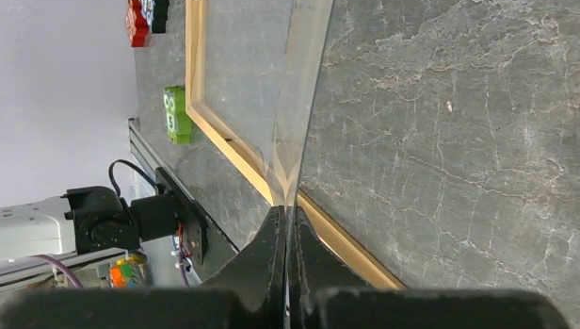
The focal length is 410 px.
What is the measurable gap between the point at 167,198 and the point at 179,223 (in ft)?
0.14

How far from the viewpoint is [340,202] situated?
28.3 cm

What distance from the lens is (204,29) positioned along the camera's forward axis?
1.398ft

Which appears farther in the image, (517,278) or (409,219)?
(409,219)

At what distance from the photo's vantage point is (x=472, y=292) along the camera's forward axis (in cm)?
3.3

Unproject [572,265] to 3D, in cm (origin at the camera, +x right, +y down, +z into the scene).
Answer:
(11.4, 4.1, 16.2)

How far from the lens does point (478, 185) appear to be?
0.627ft

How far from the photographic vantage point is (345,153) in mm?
271

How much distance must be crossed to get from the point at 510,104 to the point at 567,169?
1.36 inches

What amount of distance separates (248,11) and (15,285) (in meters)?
0.78

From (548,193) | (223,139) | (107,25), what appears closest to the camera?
(548,193)

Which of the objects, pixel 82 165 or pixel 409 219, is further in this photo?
pixel 82 165

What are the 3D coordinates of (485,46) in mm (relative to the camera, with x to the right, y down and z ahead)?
(86, -52, 178)

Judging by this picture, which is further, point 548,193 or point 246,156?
point 246,156

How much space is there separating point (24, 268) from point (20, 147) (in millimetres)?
253

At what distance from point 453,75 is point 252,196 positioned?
0.806ft

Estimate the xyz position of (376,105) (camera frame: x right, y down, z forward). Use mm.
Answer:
(51, -35, 239)

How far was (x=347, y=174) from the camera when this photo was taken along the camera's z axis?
272 mm

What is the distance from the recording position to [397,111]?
226 mm

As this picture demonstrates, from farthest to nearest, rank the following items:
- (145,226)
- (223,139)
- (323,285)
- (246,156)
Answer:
(145,226)
(223,139)
(246,156)
(323,285)

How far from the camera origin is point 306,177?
12.33 inches

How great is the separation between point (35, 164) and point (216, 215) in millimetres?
483

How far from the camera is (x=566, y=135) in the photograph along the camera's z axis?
15.6cm
